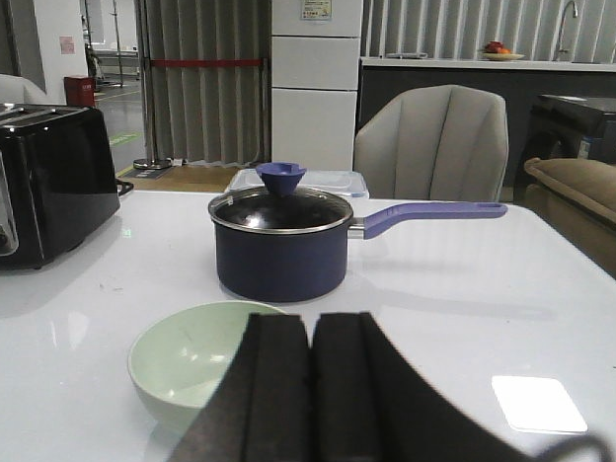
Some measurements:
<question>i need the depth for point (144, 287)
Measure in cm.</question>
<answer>Approximately 57.9cm</answer>
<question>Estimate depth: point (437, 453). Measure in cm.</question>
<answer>Approximately 7.1cm</answer>
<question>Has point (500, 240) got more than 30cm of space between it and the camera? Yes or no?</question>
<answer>Yes</answer>
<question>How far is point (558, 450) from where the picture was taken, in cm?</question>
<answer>Approximately 36.3cm</answer>
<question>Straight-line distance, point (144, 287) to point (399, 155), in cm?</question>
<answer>Approximately 125.6cm</answer>
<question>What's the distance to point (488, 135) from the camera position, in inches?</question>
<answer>Approximately 59.5in</answer>
